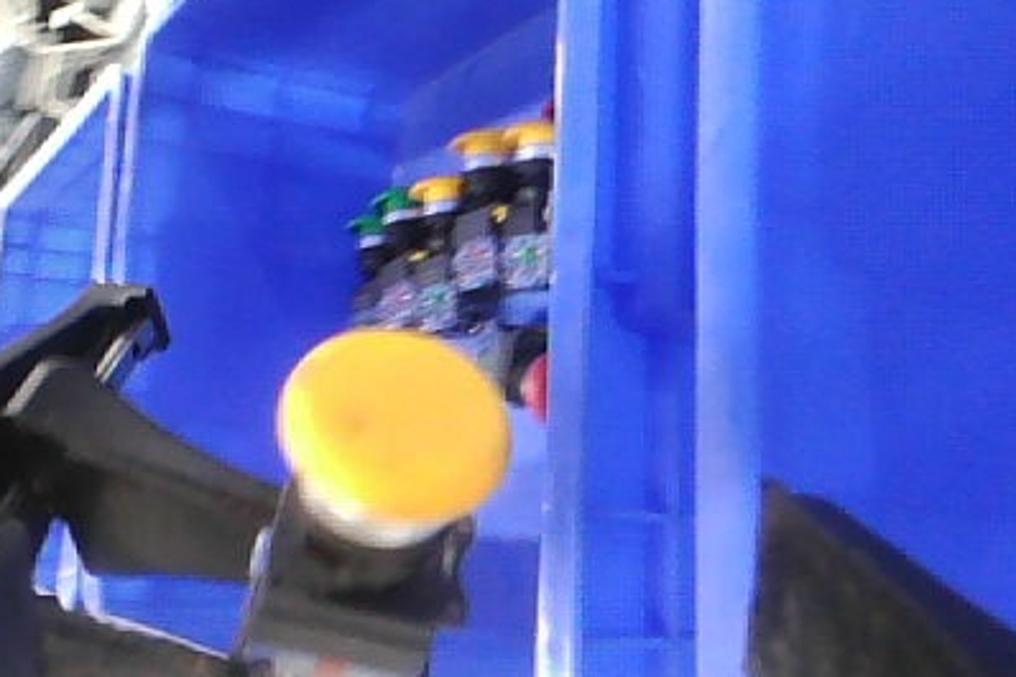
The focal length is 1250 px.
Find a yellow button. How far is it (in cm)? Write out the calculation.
Pixel: (394, 427)
Edges: (279, 427), (509, 427)
Apparent size = 509 - 279 = 230 px
True size ≈ 3.6 cm
Depth = focal length · true size / apparent size = 1250 · 3.6 / 230 = 19.6 cm
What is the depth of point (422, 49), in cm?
64.2
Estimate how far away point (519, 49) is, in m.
0.605
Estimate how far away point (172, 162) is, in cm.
67.2
